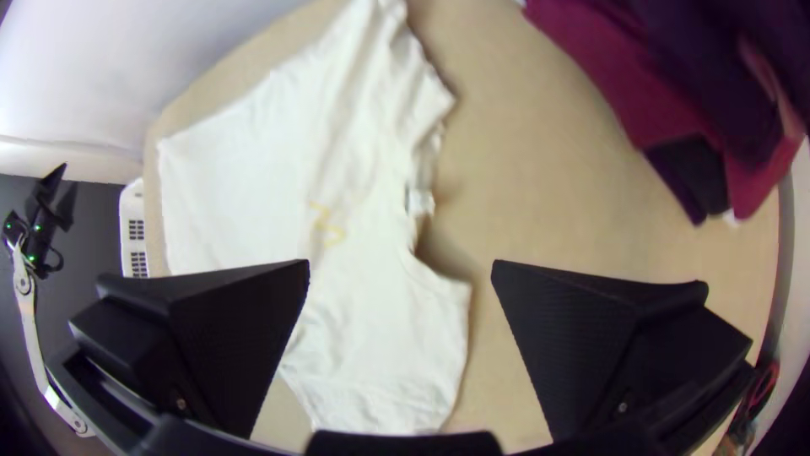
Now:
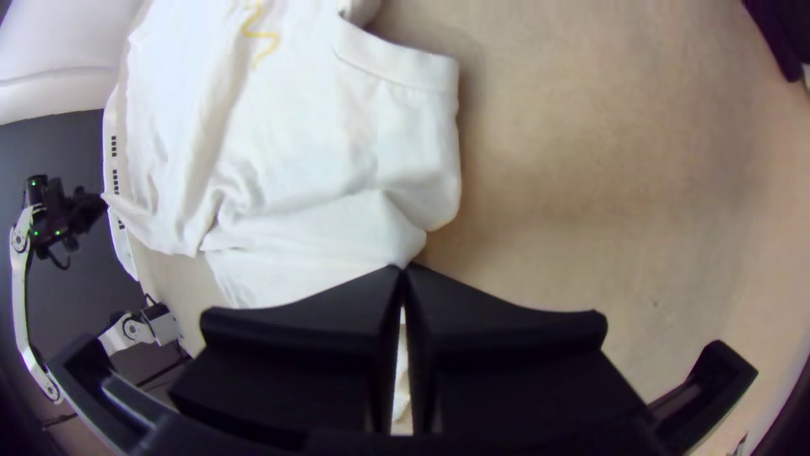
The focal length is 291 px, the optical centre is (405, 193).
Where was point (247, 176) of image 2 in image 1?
[328, 322]
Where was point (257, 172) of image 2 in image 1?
[338, 316]
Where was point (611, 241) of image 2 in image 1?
hidden
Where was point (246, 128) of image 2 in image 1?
[326, 287]
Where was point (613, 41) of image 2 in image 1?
[553, 248]
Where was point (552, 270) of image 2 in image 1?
[518, 363]
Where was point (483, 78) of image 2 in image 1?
[480, 276]
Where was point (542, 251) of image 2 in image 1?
[512, 355]
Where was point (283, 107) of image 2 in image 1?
[358, 281]
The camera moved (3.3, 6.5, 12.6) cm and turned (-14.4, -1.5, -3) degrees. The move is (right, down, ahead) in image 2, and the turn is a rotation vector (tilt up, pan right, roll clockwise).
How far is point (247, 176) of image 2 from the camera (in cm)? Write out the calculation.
In image 1: (328, 322)
Lens distortion: too large to triangulate
Depth by eye ≈ 18.5 cm
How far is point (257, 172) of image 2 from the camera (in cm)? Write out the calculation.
In image 1: (338, 316)
Lens distortion: too large to triangulate
Depth by eye ≈ 18.0 cm
